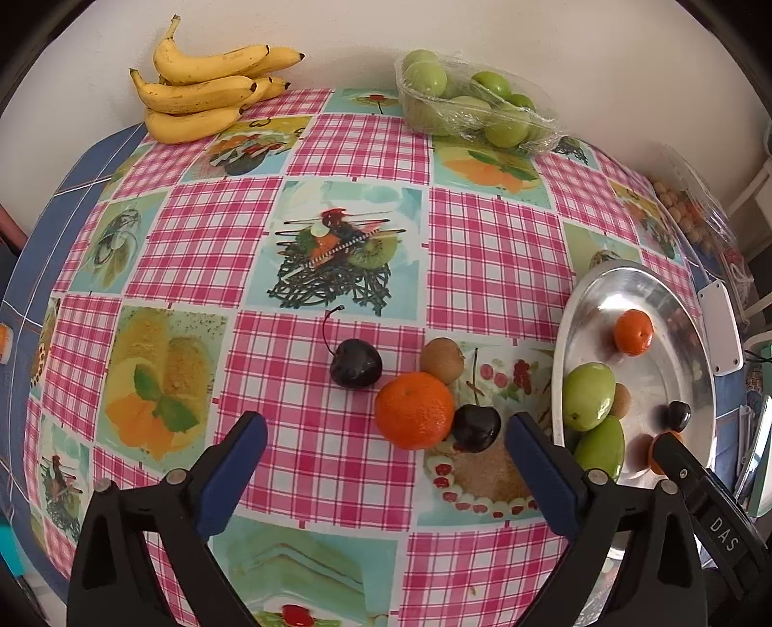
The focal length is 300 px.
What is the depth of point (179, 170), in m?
0.227
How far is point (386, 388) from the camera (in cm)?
14.6
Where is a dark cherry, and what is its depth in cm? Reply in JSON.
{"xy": [357, 366], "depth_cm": 15.5}
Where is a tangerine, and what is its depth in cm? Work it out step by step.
Location: (414, 405)
Edge pixels: (375, 410), (453, 410)
Size in the image = 453 - 375 = 78 px
Physical size: about 3.9 cm
Depth = focal length * physical size / size in the image = 300 * 3.9 / 78 = 15.0 cm
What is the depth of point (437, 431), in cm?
13.7
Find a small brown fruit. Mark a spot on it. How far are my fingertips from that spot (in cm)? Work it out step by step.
Where the fingertips would meet: at (384, 409), depth: about 13.1 cm
Small brown fruit: at (440, 360), depth: about 15.6 cm
Ahead = object depth - fingertip depth = 15.6 - 13.1 = 2.5 cm
Right of the fingertips: about 3.0 cm
Down from the fingertips: about -1.9 cm
Total distance = sqrt(ahead^2 + right^2 + down^2) = sqrt(2.5^2 + 3.0^2 + (-1.9)^2) = 4.3 cm
